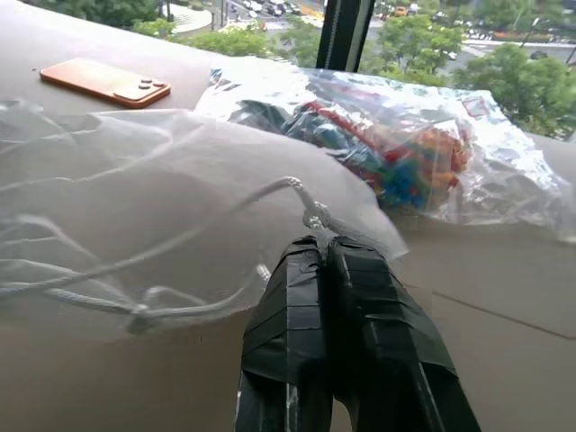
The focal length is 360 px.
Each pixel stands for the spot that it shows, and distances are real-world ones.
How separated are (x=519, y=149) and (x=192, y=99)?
0.331 m

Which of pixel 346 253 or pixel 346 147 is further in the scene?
pixel 346 147

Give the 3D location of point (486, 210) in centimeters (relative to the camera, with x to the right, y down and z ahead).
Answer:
(15.4, -0.4, 26.7)

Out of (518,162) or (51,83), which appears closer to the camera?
(518,162)

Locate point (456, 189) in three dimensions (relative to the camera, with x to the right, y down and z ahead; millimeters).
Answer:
(137, -21, 278)

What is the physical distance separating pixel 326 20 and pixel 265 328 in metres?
0.728

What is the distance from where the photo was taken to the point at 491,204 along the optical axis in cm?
26.7

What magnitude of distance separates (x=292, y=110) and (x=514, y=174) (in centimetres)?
18.4

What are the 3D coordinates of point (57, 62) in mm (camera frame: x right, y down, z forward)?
(-303, -205, 468)

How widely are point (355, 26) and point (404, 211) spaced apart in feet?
1.703

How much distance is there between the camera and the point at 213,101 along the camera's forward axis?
13.27 inches

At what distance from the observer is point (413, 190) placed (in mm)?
283

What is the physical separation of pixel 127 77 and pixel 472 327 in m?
0.445

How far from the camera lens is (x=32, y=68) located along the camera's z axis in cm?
44.6

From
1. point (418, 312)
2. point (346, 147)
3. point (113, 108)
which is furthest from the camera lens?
point (113, 108)

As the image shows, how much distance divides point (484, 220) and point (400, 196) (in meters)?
0.064

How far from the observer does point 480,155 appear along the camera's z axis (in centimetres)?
28.0

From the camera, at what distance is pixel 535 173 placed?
0.919 ft

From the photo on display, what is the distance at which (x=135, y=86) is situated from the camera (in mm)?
412

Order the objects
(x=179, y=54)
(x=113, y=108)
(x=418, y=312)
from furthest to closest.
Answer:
(x=179, y=54) > (x=113, y=108) > (x=418, y=312)

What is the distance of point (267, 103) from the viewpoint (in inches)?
12.14

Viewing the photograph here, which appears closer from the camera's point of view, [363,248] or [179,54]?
[363,248]

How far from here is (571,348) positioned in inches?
7.75
